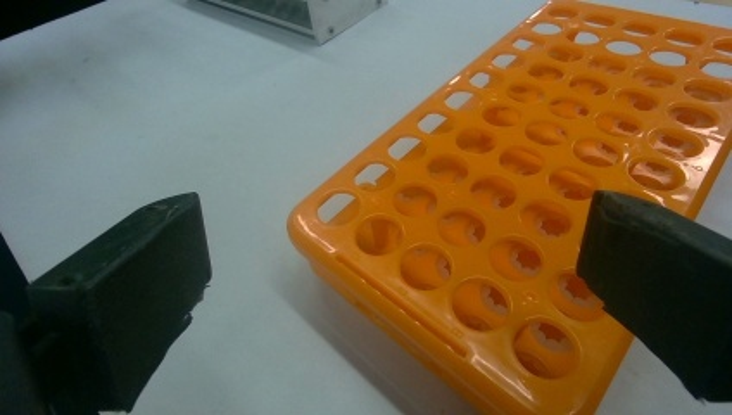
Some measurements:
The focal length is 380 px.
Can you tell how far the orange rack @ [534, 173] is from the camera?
It's 159 millimeters away.
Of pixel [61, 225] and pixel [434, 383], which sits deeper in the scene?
The more distant is pixel [61, 225].
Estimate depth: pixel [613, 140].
It's about 162 millimeters away.
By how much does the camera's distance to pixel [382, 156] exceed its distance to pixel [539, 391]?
by 69 millimeters
